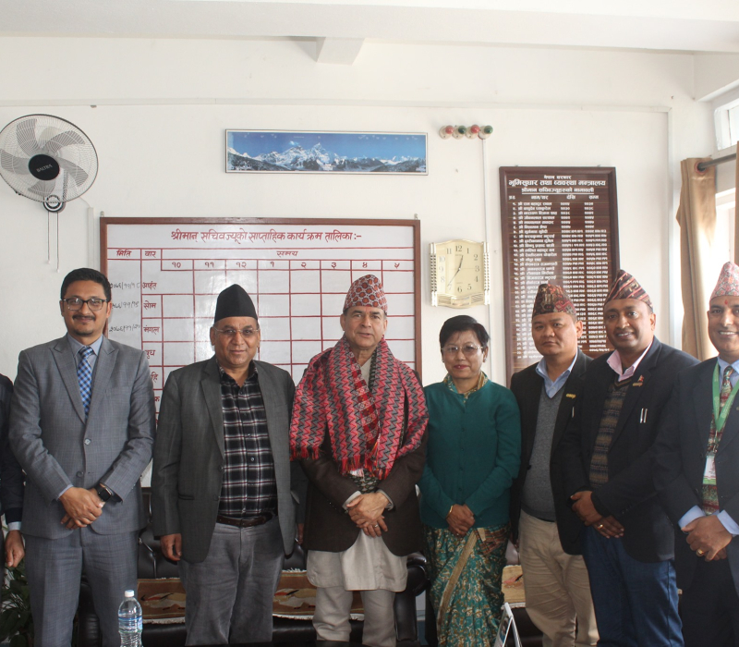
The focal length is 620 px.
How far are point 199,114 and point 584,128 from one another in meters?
2.35

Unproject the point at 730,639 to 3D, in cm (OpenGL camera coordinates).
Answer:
(118, -104, -203)

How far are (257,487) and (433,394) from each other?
81 cm

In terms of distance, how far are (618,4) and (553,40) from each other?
35 centimetres

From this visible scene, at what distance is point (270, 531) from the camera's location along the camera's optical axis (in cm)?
243

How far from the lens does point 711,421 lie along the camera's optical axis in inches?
81.8

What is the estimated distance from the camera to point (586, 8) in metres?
2.90

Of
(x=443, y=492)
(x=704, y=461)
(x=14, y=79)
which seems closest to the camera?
(x=704, y=461)

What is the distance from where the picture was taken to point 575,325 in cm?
263

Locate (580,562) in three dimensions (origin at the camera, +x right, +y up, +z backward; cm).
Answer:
(84, -95, -245)

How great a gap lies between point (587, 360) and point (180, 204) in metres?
2.39

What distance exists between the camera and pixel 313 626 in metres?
2.64

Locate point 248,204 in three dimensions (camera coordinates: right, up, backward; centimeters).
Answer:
(-71, 70, -362)

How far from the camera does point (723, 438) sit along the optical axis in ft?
6.64

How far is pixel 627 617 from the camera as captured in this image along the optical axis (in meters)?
2.31

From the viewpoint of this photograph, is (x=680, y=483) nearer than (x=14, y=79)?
Yes

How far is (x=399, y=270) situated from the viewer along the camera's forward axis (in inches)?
146

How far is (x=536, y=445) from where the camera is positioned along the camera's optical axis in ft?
8.32

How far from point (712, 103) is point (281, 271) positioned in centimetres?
291

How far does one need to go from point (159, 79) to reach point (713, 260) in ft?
11.4

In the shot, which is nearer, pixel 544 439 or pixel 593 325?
pixel 544 439

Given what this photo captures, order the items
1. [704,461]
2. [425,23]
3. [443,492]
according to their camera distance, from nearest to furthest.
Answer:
1. [704,461]
2. [443,492]
3. [425,23]

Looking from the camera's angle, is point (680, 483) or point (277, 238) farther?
point (277, 238)
